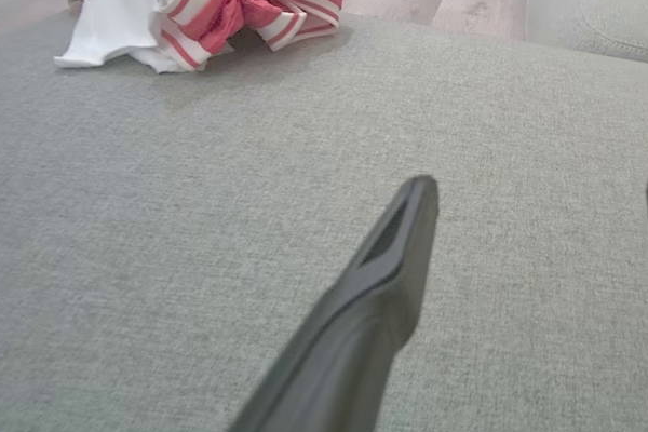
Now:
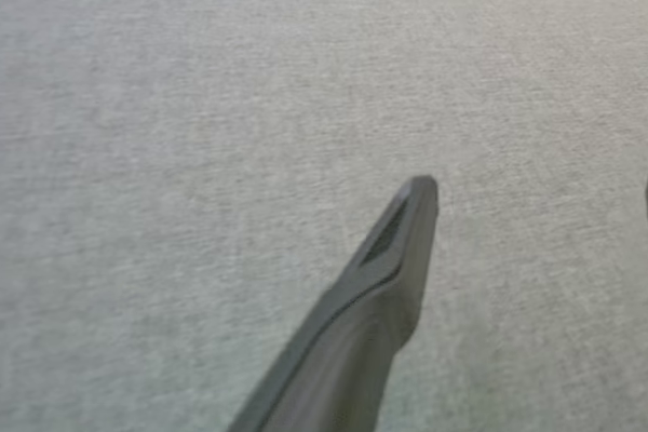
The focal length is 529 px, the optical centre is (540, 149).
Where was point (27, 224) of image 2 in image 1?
[553, 142]
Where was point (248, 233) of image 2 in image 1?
[631, 165]
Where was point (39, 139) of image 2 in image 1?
[545, 116]
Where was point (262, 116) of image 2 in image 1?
[627, 127]
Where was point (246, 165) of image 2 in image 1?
[625, 143]
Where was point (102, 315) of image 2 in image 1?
[587, 175]
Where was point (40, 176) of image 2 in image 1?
[551, 129]
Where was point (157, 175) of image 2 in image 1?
[592, 138]
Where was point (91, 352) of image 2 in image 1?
[587, 183]
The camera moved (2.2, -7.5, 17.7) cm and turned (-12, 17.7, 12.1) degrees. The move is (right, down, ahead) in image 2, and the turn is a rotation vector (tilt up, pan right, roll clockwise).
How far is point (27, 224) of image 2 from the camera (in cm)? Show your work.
Match in image 1: (553, 142)
Lens distortion: too large to triangulate
Depth ≈ 11.4 cm
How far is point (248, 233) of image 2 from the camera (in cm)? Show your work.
Match in image 1: (631, 165)
Lens distortion: small
With the camera's turn undone = (631, 165) rotated by (12, -17.7, -12.1) degrees = (456, 51)
Shift in x = 456 - 248 = 208 px
Pixels from centre = 456 - 540 = -84 px
Depth = (focal length × move right - pixels from centre × move ahead) / shift = (529 × 2.2 - (-84) × 17.7) / 208 = (1163.8 - (-1486.8)) / 208 = 2650.6 / 208 = 12.7 cm
